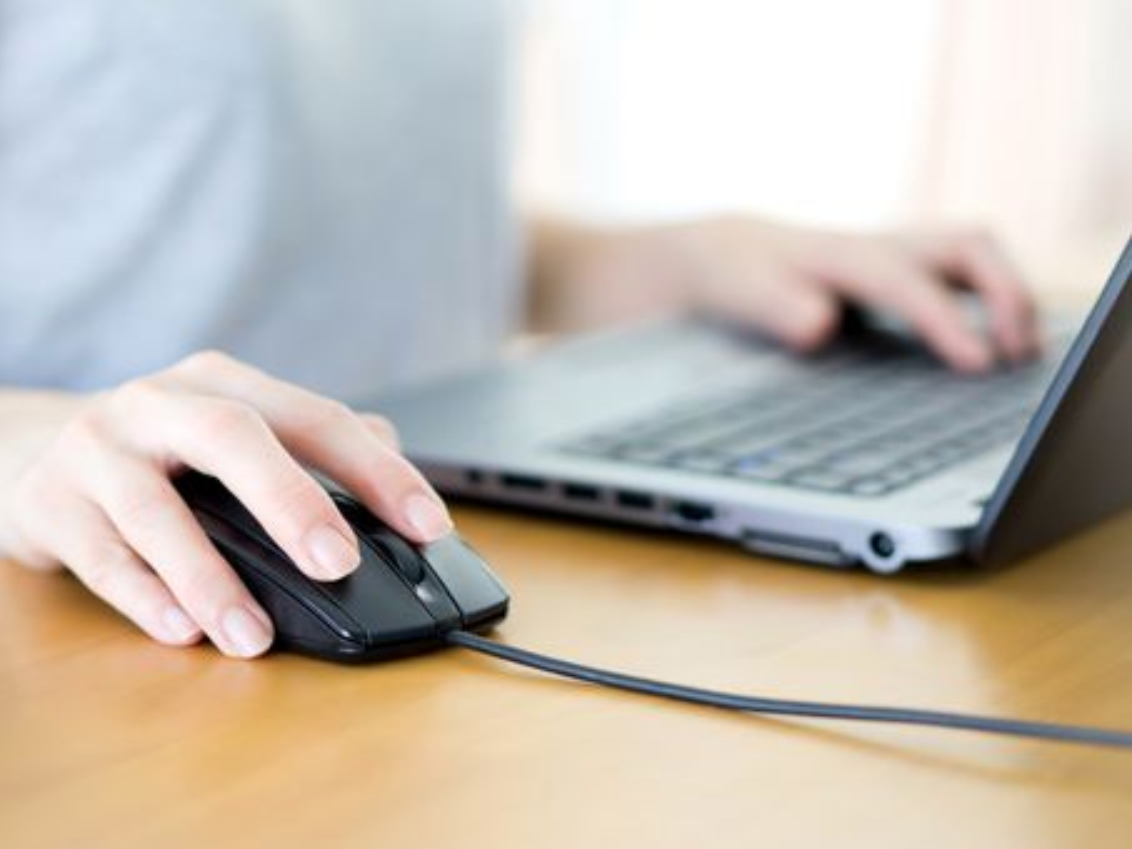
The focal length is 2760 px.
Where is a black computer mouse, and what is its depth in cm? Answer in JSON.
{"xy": [358, 600], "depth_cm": 76.8}
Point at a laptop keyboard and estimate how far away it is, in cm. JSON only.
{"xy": [835, 425], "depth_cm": 96.8}
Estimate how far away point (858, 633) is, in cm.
79.6
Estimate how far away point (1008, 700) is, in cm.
74.2
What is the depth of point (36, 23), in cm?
107.5
